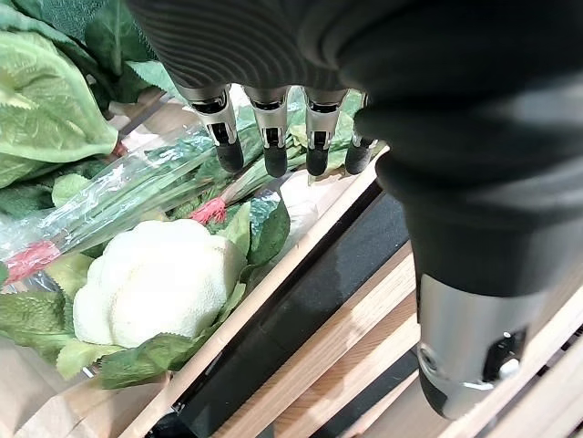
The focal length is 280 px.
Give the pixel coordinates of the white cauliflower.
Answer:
[155, 278]

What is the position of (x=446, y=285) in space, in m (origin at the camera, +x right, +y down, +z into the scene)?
(0.040, 0.013, 0.077)

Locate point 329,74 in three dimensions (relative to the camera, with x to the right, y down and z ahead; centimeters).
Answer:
(0.8, -4.3, 7.6)

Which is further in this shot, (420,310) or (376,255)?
(376,255)

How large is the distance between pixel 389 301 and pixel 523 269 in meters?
0.138

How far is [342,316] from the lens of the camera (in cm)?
20.2

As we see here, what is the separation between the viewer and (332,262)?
0.672 ft

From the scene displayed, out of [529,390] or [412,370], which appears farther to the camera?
[529,390]

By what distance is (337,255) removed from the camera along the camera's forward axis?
20.4cm

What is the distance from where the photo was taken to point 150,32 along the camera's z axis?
68 mm

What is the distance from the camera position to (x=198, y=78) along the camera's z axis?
8.5 cm

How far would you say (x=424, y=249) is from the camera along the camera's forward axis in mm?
76

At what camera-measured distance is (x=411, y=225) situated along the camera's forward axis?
0.249 feet

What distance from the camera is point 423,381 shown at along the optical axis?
3.86 inches

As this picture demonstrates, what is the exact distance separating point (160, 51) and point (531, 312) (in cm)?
11.5

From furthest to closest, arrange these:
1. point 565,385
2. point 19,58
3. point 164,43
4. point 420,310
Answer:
point 565,385, point 19,58, point 420,310, point 164,43

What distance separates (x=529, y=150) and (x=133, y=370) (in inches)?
7.18

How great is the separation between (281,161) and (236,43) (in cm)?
10.0
